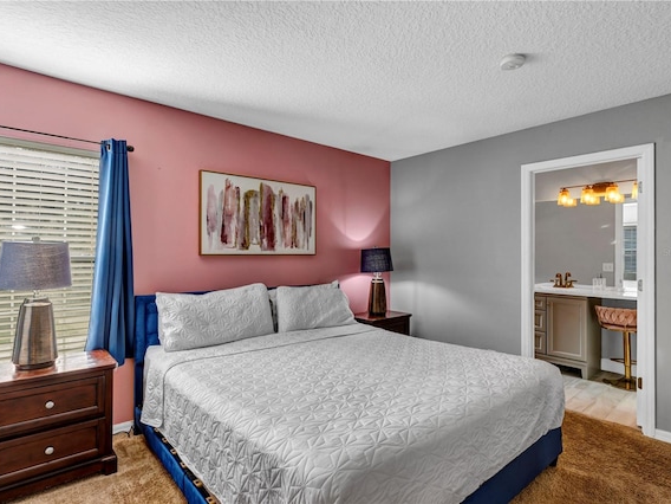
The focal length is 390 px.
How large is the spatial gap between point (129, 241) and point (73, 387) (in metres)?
1.00

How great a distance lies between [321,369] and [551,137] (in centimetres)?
284

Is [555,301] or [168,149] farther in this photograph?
[555,301]

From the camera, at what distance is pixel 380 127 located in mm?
3521

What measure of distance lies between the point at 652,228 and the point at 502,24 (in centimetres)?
197

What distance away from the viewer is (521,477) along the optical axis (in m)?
2.00

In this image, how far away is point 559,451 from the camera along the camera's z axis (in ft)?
7.68

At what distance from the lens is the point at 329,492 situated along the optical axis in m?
1.20

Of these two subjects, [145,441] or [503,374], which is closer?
[503,374]

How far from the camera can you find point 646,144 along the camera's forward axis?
289cm

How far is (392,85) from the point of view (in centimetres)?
266

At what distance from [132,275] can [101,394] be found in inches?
33.7

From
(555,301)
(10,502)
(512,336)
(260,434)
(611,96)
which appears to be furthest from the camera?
(555,301)

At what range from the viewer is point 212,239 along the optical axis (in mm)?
3248

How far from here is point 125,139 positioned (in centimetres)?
281

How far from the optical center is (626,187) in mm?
4602

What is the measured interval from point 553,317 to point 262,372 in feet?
11.8

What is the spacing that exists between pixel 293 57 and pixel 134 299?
1974 mm

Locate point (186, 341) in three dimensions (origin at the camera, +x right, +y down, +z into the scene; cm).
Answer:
(-99, 59, 255)

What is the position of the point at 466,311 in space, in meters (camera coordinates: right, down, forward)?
(1.35, 0.62, 4.05)

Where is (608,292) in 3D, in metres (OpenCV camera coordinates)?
(2.82, 0.42, 4.06)

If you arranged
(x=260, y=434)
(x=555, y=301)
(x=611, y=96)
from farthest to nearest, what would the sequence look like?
(x=555, y=301) → (x=611, y=96) → (x=260, y=434)

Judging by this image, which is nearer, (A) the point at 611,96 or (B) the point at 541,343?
(A) the point at 611,96
